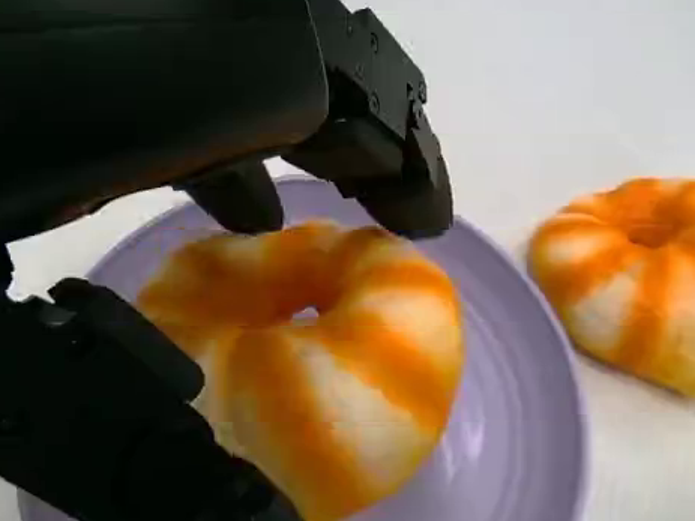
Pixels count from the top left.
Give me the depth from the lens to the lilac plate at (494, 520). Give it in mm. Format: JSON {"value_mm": 206}
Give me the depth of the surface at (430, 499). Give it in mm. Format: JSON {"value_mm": 212}
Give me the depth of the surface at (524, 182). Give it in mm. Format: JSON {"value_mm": 297}
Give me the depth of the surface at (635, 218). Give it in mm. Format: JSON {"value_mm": 258}
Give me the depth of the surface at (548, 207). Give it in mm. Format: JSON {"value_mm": 289}
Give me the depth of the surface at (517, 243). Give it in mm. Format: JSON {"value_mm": 276}
